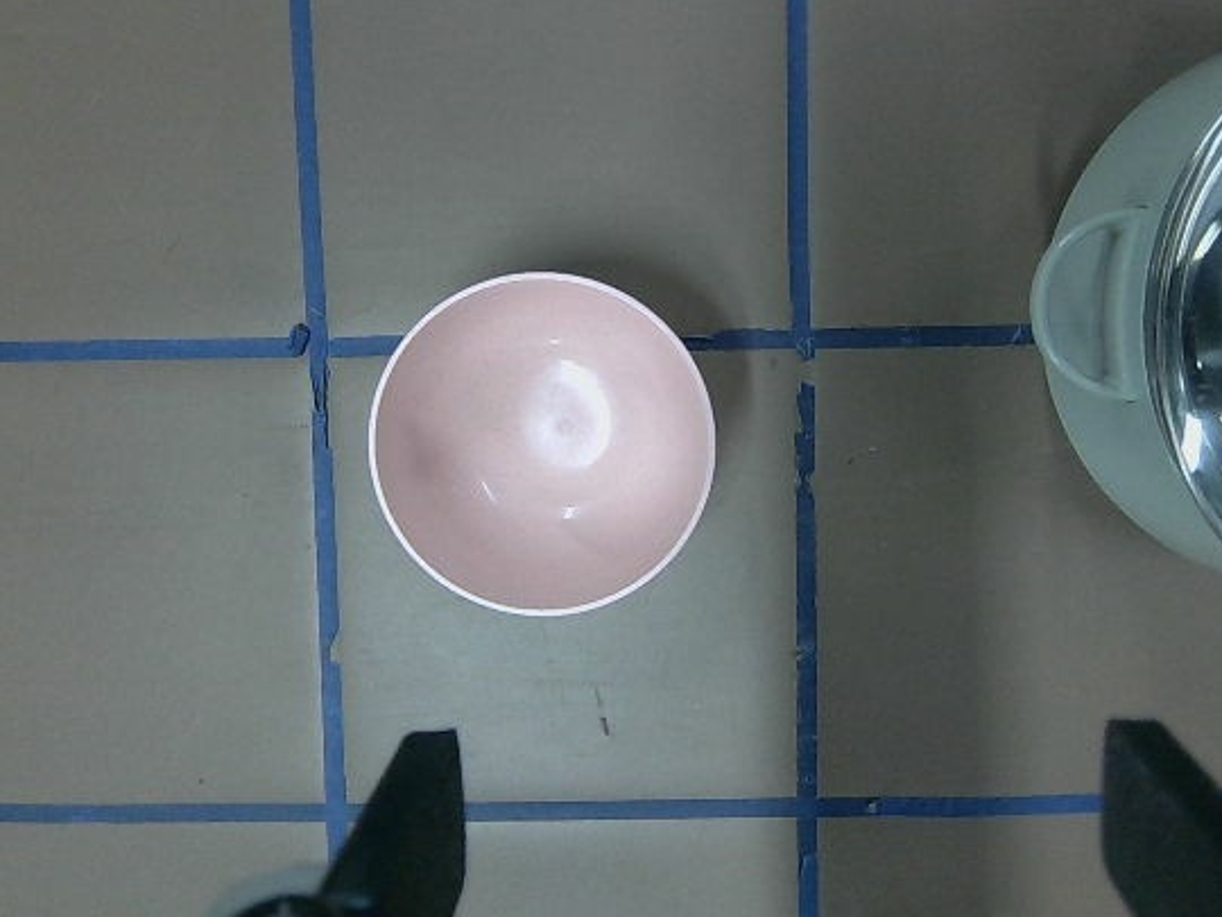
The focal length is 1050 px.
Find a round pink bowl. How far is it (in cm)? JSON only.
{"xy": [539, 413], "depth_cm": 51.2}
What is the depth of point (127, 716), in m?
0.53
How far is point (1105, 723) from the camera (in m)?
0.53
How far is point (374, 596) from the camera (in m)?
0.53
